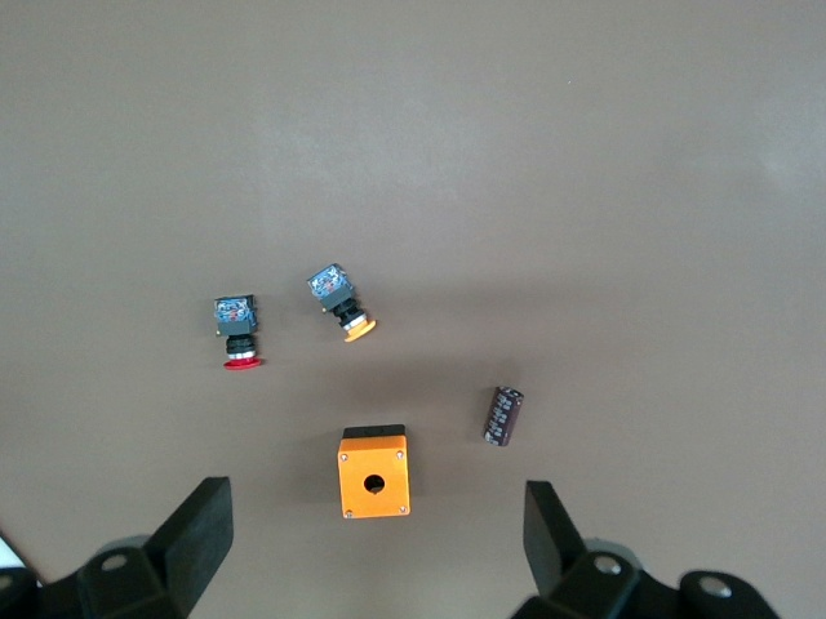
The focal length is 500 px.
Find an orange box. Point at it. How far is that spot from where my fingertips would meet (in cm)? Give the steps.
Where the fingertips would meet: at (383, 493), depth: about 16.4 cm
Orange box: at (374, 482), depth: about 55.7 cm
Ahead = object depth - fingertip depth = 55.7 - 16.4 = 39.3 cm
Right of the fingertips: about -3.5 cm
Down from the fingertips: about 13.2 cm
Distance = sqrt(ahead^2 + right^2 + down^2) = sqrt(39.3^2 + (-3.5)^2 + 13.2^2) = 41.6 cm
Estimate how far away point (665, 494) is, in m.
0.608
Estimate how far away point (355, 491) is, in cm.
52.7
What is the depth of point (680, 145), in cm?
52.8
